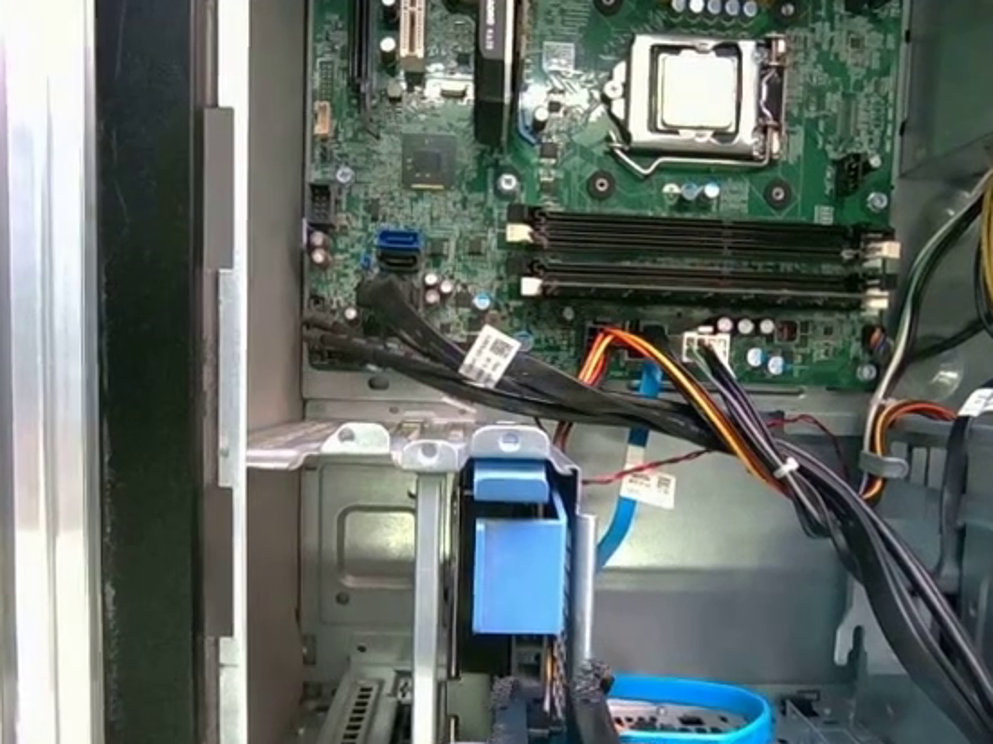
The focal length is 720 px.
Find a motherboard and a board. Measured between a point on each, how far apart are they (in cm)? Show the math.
Motherboard: at (566, 161), depth ≈ 29.3 cm
Board: at (842, 53), depth ≈ 29.6 cm
Difference in the image plane ≈ 12.5 cm
Depth difference = 29.6 - 29.3 = 0.3 cm
Total distance = √(difference in the image plane² + depth difference²) = √(12.5² + 0.3²) = 12.5 cm
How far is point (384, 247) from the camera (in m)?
0.287
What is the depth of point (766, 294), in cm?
28.7
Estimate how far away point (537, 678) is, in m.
0.170
